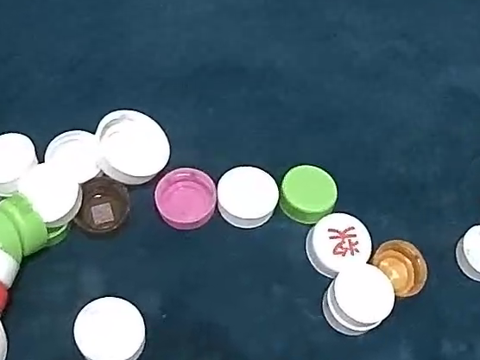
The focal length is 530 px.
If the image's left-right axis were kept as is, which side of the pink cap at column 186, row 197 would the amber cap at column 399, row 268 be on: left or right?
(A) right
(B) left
(A) right
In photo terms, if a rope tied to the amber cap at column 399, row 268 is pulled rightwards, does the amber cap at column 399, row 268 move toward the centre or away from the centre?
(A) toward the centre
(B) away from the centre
(B) away from the centre
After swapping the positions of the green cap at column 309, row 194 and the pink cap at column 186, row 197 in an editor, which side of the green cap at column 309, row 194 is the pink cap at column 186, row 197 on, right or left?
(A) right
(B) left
(A) right
